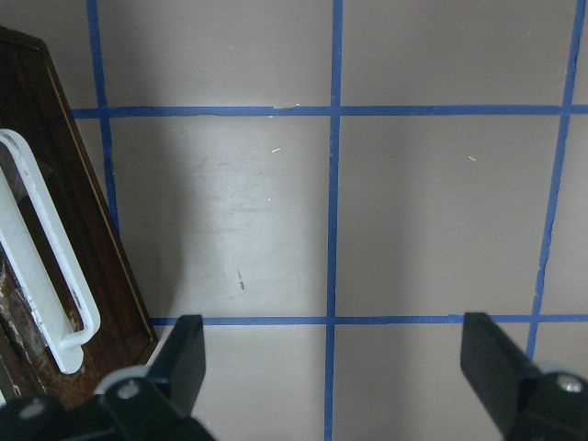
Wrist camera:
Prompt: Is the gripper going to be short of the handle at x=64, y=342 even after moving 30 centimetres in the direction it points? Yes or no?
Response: no

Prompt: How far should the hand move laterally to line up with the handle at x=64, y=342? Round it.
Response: Probably 19 centimetres left.

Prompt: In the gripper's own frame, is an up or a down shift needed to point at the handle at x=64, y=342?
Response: Go down.

